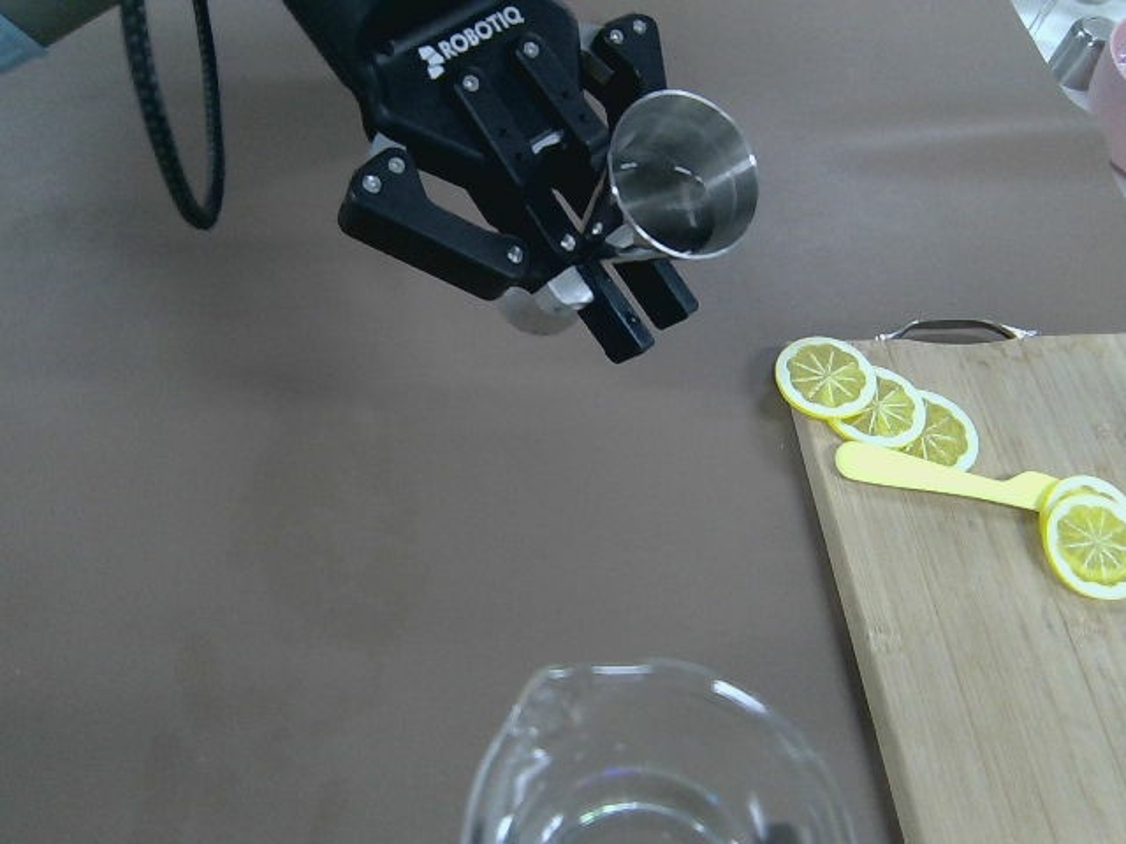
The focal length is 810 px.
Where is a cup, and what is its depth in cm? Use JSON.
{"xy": [651, 751], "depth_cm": 38.2}
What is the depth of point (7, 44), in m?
0.275
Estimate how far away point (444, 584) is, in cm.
41.8
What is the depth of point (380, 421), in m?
0.464
